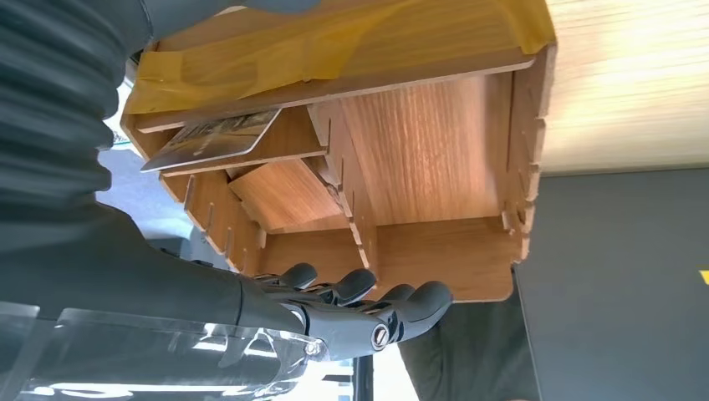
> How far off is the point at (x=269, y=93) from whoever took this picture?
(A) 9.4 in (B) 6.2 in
(B)
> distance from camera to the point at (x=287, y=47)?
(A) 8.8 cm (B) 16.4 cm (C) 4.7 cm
(B)
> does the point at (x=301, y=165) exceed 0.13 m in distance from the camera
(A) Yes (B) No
(A)
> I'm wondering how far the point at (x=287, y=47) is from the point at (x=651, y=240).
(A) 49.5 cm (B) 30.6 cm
(B)
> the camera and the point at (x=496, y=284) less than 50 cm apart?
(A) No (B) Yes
(B)
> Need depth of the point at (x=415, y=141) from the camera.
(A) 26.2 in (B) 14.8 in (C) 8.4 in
(C)
